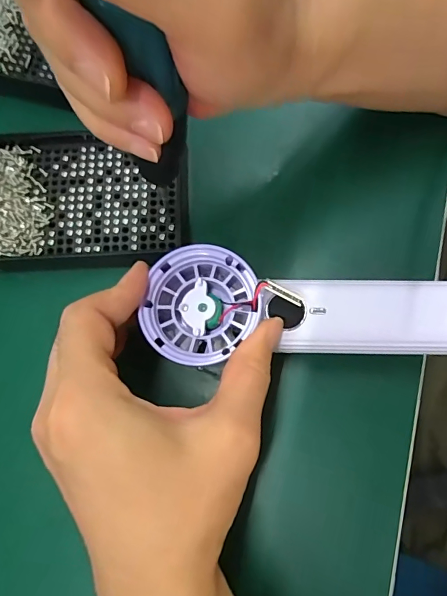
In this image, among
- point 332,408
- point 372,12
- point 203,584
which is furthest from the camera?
point 332,408

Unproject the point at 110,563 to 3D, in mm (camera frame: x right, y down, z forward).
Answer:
(-44, 103, 164)

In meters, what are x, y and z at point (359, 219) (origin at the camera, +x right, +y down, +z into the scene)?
(0.113, -0.065, 0.338)

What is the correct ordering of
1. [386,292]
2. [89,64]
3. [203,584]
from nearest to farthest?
[89,64] < [203,584] < [386,292]

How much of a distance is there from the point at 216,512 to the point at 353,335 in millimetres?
111

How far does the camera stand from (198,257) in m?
0.224

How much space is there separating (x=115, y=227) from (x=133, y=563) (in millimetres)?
191

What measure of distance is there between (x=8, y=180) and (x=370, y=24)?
0.234m

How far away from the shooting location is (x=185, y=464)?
163mm

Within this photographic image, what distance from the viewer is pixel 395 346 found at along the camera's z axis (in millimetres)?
218

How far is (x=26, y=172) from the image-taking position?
290mm

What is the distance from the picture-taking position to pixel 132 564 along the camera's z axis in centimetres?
16.0

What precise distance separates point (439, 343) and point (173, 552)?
0.531ft

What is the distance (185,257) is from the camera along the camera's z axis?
223mm

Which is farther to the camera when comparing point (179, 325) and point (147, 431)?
point (179, 325)

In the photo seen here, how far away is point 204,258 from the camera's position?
0.225 meters

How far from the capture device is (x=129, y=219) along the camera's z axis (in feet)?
0.909

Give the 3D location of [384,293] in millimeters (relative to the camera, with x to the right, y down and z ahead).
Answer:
(88, -2, 221)

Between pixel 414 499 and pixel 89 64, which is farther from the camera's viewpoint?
pixel 414 499

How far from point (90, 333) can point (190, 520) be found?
0.281 feet

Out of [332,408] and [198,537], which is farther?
[332,408]

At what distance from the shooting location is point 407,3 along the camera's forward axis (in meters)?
0.188

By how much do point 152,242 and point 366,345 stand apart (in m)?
0.147
